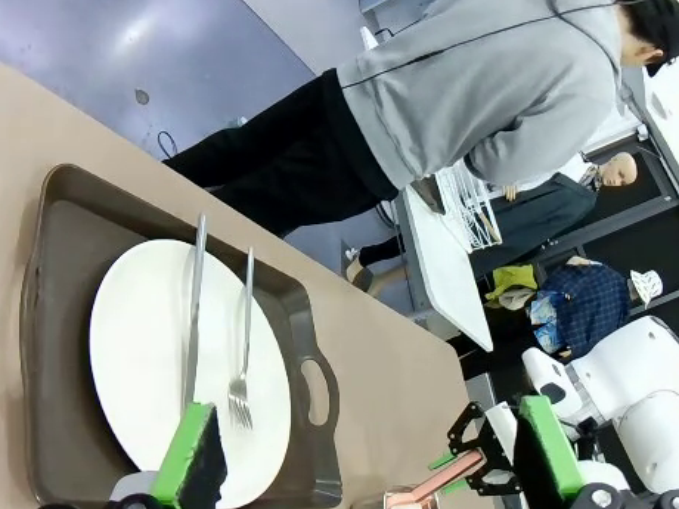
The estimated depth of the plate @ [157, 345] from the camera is 0.44 m.
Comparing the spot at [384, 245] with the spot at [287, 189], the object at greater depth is the spot at [384, 245].
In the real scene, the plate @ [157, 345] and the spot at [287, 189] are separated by 0.73 m, point to point.
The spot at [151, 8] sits 2.07 m from the camera.
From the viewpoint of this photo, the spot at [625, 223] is 4.15 m away.
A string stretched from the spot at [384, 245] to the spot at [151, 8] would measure 1.87 m.
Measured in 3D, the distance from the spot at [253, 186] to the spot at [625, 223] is 3.99 m.
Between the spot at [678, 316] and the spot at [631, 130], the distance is 1.76 m.
